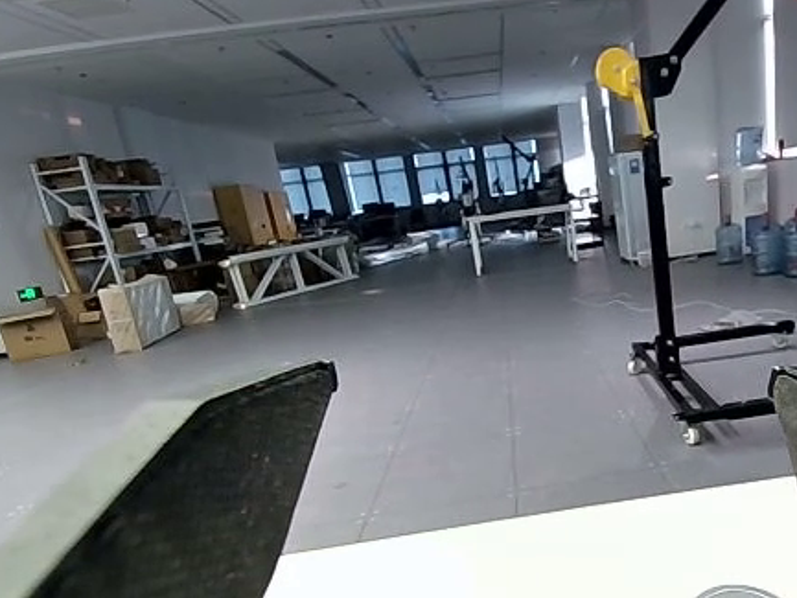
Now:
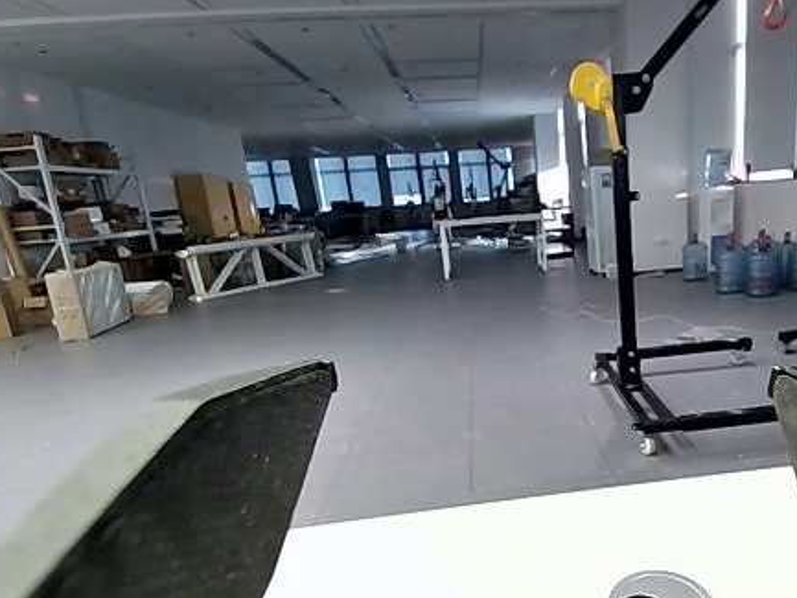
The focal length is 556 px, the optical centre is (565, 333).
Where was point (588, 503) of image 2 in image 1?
[651, 511]
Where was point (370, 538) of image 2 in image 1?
[433, 553]
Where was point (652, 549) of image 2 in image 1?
[726, 561]
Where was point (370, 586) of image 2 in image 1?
out of view
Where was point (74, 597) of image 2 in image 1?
on the gripper
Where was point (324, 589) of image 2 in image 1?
out of view
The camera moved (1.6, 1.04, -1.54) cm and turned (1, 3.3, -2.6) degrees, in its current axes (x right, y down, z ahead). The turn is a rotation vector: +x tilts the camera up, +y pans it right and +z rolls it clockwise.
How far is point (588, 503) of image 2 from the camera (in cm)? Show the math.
In image 1: (651, 511)
Lens distortion: small
Corrected for the turn = (651, 511) rotated by (-1, -3.3, 2.6) degrees = (611, 524)
Disparity in x = 611 - 588 = 23 px
Pixels from centre = 611 - 565 = 46 px
Depth = (focal length * move right - pixels from centre * move ahead) / disparity = (556 * 1.6 - 46 * (-1.54)) / 23 = (889.6 - (-70.84)) / 23 = 960.44 / 23 = 41.8 cm
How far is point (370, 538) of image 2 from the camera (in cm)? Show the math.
In image 1: (433, 553)
Lens distortion: small
Corrected for the turn = (433, 553) rotated by (-1, -3.3, 2.6) degrees = (387, 561)
Disparity in y = 561 - 538 = 23 px
Pixels from centre = 561 - 333 = 228 px
Depth = (focal length * move down - pixels from centre * move ahead) / disparity = (556 * 1.04 - 228 * (-1.54)) / 23 = (578.24 - (-351.12)) / 23 = 929.36 / 23 = 40.4 cm
